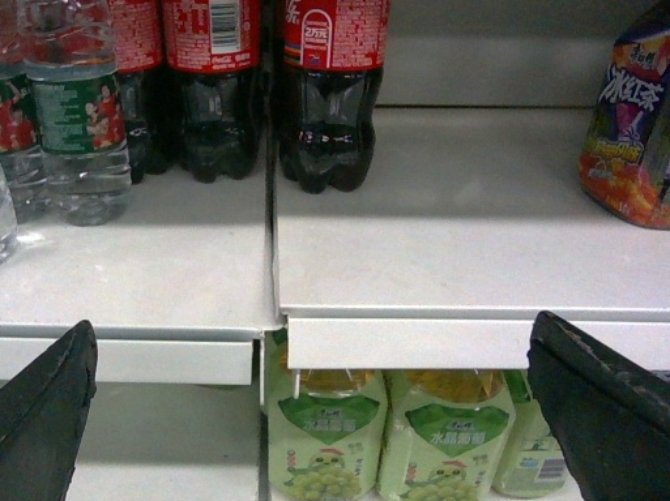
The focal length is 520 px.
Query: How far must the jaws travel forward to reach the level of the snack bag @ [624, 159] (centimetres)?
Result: 28.1 centimetres
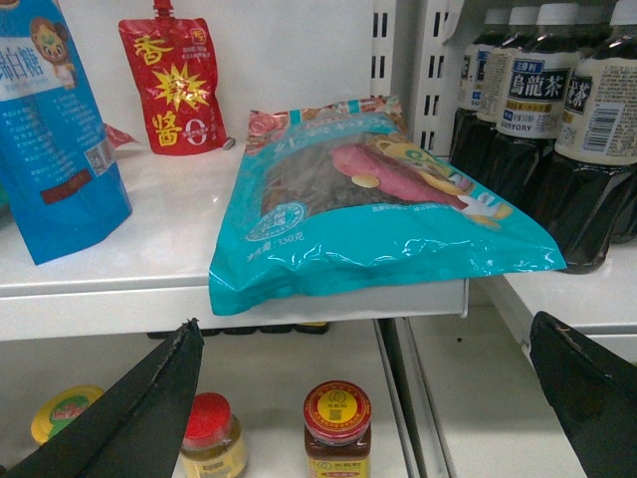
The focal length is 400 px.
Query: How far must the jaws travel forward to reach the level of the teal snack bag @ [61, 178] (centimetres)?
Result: 18.1 centimetres
